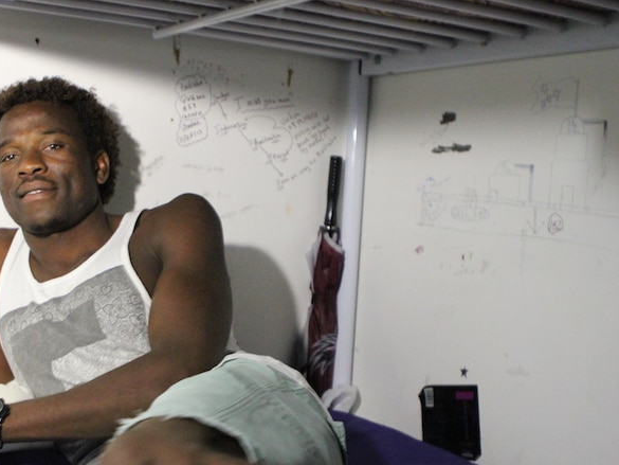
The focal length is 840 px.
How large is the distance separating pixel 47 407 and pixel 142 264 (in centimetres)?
32

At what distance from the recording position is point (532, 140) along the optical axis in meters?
1.70

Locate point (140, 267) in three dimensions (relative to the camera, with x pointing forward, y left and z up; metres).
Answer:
(1.44, 0.30, -0.06)

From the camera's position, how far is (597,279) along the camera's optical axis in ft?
5.14

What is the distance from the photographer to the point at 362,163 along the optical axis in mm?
2109

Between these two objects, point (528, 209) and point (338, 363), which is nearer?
point (528, 209)

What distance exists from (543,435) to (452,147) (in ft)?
2.11

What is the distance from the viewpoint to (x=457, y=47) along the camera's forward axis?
182 centimetres

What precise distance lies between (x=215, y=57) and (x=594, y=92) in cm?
83

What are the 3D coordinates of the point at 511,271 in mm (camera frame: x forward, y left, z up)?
(1739, -414, -81)

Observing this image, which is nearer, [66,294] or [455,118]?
[66,294]

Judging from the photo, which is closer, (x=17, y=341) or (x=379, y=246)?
(x=17, y=341)

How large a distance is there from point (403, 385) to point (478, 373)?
0.24 m

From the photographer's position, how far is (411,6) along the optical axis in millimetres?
1554

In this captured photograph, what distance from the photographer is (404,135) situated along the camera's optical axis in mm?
2008

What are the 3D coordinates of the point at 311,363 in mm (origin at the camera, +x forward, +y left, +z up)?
(2093, -5, -330)

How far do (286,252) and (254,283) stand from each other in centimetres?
12

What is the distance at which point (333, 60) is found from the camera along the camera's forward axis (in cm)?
212

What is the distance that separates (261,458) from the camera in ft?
2.42

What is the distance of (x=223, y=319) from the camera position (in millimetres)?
1346

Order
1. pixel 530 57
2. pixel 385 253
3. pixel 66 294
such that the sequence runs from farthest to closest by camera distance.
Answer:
pixel 385 253 > pixel 530 57 > pixel 66 294

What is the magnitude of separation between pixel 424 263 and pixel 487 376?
1.01 ft

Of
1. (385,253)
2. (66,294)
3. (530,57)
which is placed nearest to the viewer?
(66,294)
